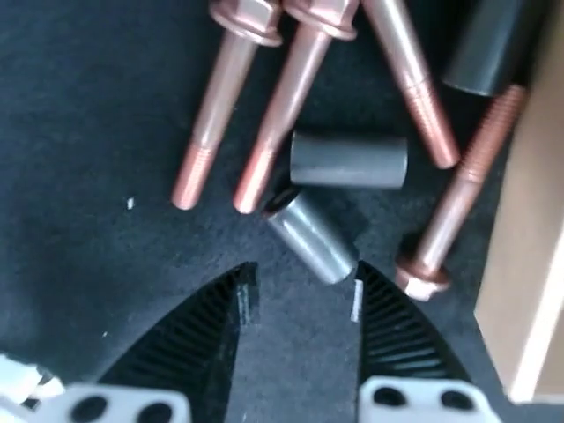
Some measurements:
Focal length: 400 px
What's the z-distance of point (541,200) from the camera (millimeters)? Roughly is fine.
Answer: 110 mm.
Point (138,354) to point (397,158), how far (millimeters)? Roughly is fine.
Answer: 93 mm.
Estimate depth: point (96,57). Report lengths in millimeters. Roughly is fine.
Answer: 132 mm.
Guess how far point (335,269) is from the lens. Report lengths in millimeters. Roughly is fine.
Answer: 148 mm.
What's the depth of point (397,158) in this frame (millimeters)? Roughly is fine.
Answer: 129 mm.
